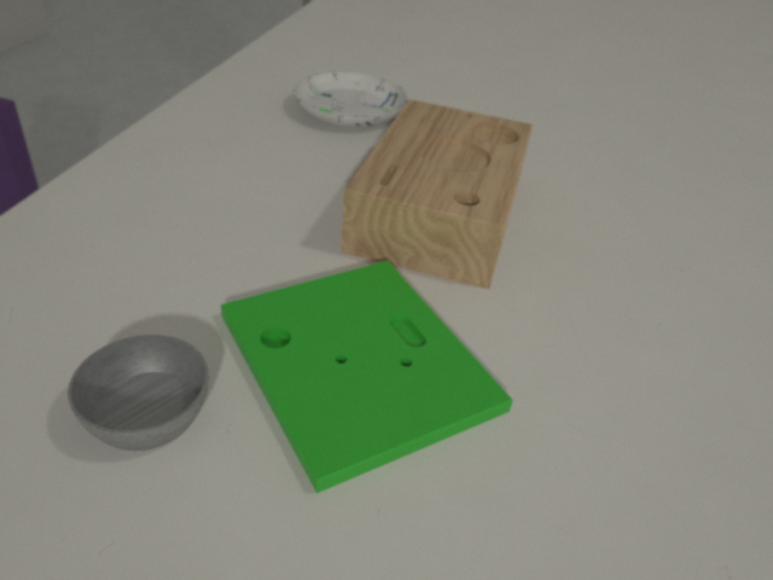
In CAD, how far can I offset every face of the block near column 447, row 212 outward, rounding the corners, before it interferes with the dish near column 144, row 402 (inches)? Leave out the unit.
5.1
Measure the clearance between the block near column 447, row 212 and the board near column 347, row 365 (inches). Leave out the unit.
0.3
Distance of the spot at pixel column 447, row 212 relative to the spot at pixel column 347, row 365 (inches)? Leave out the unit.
4.3
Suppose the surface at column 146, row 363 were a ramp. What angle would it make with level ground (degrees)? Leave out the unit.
67
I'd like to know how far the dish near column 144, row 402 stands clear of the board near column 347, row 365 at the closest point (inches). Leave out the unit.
0.9
